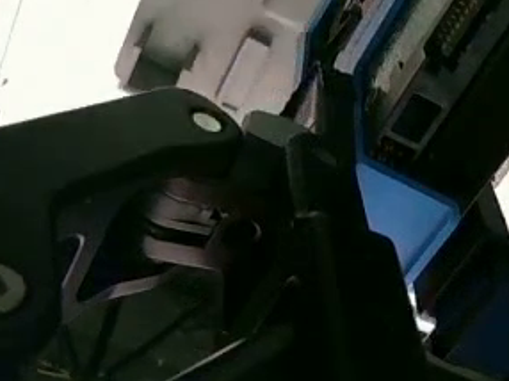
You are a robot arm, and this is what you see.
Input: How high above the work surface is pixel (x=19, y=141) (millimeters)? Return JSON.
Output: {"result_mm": 383}
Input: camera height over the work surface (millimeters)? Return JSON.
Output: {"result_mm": 463}
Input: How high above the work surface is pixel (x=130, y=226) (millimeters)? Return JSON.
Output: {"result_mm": 376}
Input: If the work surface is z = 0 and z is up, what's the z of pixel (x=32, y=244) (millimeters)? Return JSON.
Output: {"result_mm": 401}
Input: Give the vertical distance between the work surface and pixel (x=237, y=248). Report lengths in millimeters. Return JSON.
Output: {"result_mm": 372}
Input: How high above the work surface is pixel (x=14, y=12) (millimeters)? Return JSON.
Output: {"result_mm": 0}
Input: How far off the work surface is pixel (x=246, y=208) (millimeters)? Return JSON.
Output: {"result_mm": 369}
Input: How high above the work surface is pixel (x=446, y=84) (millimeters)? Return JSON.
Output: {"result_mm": 347}
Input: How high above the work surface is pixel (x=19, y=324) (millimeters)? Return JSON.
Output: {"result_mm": 412}
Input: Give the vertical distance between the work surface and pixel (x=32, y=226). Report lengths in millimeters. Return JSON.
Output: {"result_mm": 398}
